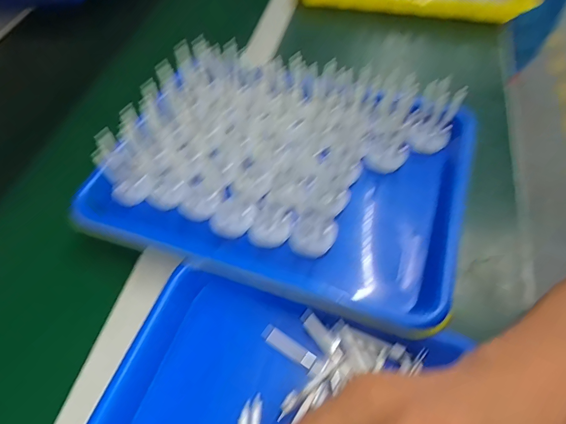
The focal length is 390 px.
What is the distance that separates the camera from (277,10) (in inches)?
24.66

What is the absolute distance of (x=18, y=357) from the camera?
626mm

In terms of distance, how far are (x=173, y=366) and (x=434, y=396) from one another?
20.3 centimetres

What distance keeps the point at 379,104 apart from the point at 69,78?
1.828 ft

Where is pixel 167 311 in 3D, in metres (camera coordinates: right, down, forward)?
(-0.090, 0.077, 0.300)

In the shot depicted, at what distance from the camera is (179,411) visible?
0.936ft

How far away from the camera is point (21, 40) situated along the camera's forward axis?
2.019ft

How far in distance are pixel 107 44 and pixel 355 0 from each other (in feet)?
1.401

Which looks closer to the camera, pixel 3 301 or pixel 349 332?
pixel 349 332

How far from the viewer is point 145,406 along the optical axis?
0.279 meters

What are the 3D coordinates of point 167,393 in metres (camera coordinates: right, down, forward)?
(-0.086, 0.135, 0.287)

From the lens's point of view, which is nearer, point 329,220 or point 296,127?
point 329,220

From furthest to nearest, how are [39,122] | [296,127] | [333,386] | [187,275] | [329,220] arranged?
[39,122] → [296,127] → [329,220] → [187,275] → [333,386]

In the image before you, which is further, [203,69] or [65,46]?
[65,46]

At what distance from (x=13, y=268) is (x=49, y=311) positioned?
0.316ft

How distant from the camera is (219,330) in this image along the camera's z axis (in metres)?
0.308

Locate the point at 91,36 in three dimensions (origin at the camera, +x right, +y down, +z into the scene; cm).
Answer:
(-32.8, -30.1, 65.9)

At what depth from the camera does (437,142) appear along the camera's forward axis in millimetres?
397

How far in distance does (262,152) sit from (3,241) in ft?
1.776

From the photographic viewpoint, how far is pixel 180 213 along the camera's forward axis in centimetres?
36.1

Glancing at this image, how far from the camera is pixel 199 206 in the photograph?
0.358 meters

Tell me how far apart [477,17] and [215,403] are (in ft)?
1.930

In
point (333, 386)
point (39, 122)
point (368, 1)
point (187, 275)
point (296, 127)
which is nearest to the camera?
point (333, 386)
